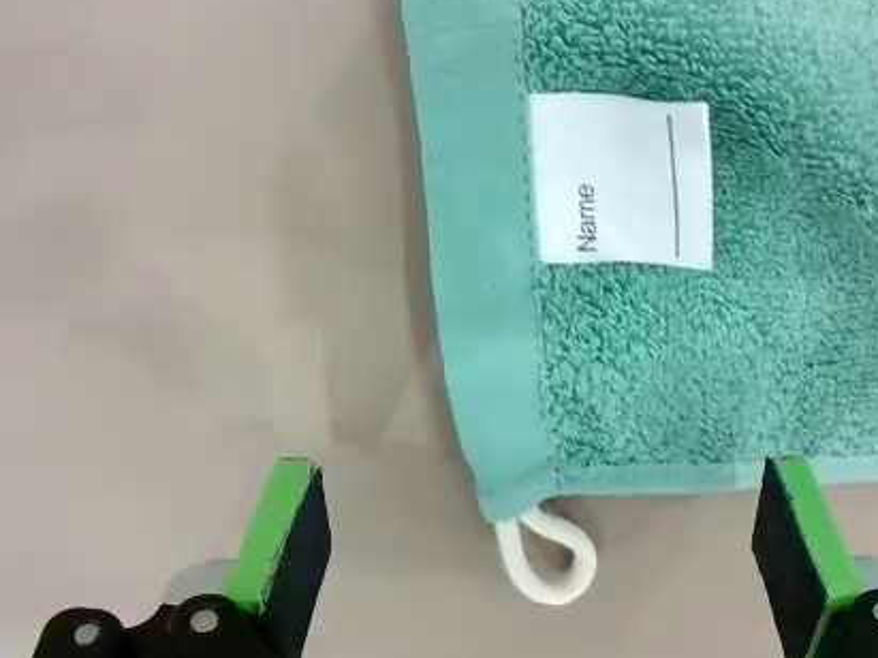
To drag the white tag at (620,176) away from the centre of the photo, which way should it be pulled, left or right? right
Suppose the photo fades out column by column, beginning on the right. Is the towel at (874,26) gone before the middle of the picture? yes
